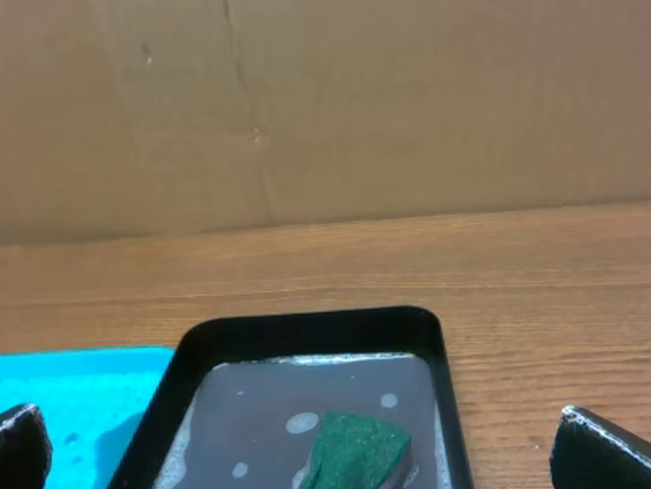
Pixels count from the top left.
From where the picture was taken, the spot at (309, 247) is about 594 mm away.
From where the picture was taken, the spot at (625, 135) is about 571 mm away.
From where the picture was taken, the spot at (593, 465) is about 85 mm away.
